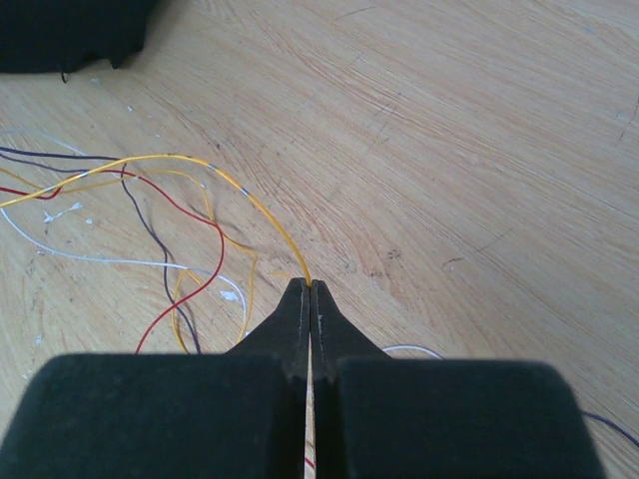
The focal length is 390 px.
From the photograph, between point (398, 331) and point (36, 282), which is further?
point (36, 282)

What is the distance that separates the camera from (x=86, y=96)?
1.359 ft

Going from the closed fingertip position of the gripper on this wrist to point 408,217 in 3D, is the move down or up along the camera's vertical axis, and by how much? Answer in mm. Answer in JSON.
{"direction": "up", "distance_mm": 37}

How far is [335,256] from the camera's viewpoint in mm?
304

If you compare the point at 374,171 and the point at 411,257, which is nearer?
the point at 411,257

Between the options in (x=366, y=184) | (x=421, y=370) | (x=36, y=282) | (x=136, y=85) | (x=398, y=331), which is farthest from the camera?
(x=136, y=85)

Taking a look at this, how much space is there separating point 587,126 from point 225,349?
33.0 centimetres

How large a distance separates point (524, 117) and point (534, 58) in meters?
0.062

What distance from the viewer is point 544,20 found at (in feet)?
1.139

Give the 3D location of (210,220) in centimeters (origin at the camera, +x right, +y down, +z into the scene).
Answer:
(-9.5, -1.9, 33.5)

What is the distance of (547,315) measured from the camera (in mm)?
263

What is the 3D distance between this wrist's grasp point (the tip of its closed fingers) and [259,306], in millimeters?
161

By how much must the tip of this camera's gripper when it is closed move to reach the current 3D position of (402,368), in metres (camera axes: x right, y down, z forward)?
(0.013, -0.007, -0.115)

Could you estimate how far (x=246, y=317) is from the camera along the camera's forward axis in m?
0.299

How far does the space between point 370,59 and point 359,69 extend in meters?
0.015

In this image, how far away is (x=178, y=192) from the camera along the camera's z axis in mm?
351

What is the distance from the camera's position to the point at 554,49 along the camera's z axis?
1.099 ft

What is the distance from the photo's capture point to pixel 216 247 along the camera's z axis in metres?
0.324

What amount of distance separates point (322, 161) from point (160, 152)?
0.522 ft

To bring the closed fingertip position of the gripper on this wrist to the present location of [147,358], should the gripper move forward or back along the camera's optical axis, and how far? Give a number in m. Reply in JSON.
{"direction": "back", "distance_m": 0.115}

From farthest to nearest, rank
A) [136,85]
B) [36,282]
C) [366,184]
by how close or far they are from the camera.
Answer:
[136,85]
[36,282]
[366,184]

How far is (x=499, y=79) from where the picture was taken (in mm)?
334

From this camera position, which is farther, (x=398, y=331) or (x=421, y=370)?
(x=398, y=331)

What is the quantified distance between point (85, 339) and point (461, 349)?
291 mm

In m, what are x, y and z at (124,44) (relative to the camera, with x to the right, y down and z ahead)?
(-0.203, -0.203, 0.399)

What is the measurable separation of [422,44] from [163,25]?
28.6cm

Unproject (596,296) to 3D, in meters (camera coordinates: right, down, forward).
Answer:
(0.185, 0.037, 0.262)
